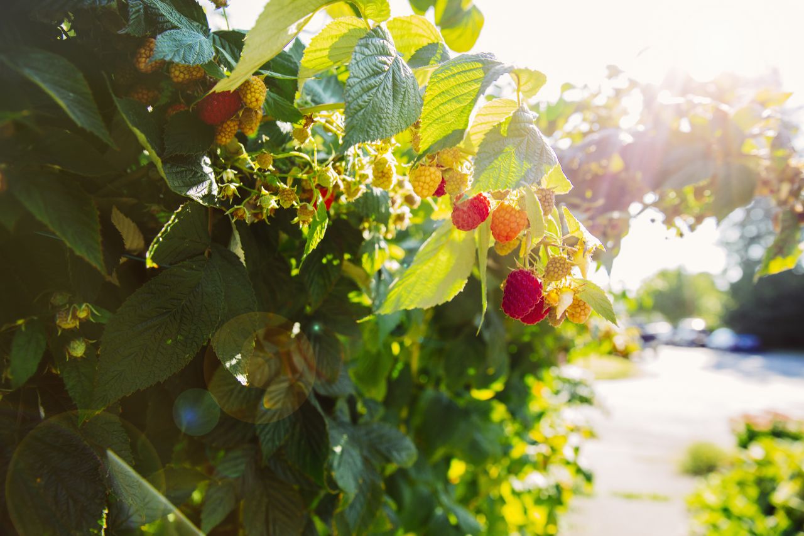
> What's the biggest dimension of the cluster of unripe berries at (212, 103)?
2.4 in
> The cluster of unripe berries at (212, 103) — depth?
11.7 in
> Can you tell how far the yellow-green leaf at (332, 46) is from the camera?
11.5 in
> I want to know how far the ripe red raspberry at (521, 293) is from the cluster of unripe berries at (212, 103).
6.5 in
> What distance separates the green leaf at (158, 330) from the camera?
11.1 in
